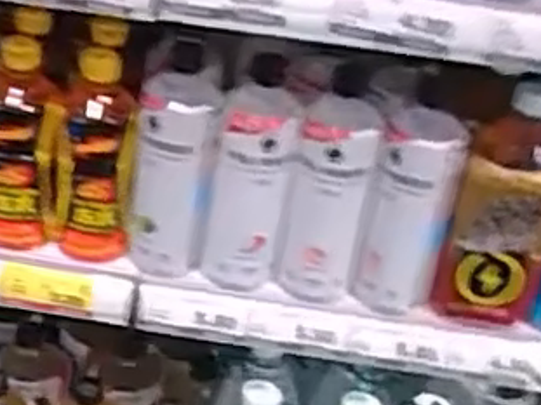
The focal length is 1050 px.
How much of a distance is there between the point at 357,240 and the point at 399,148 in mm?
89

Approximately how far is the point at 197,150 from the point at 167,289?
0.468ft

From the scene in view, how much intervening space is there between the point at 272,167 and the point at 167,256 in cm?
13.6

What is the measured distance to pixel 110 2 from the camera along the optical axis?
78.3cm

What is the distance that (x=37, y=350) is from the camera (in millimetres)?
1123

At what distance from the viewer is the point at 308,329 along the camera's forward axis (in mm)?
939

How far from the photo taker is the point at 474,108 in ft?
3.074

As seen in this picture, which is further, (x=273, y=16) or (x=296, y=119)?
(x=296, y=119)

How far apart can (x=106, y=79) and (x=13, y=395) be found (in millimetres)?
397

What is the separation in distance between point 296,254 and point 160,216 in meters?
0.123

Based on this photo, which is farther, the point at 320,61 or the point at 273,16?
the point at 320,61

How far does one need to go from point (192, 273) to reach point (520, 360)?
30.0cm

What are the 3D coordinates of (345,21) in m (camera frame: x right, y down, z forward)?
(0.054, -0.133, 0.784)

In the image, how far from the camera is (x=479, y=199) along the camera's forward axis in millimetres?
891

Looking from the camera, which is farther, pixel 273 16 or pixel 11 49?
pixel 11 49

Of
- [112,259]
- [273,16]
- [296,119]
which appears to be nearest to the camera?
[273,16]

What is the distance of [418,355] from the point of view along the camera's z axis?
37.03 inches

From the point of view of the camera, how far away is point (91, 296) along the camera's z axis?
93.4 centimetres

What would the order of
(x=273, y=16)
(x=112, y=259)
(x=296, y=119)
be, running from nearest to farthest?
(x=273, y=16) → (x=296, y=119) → (x=112, y=259)

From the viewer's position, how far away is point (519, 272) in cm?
90.2

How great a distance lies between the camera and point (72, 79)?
34.95 inches

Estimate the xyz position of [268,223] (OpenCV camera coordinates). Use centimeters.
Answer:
(-0.2, 1.8, 91.5)

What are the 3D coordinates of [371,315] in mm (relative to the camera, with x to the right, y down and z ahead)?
(90, 102, 954)
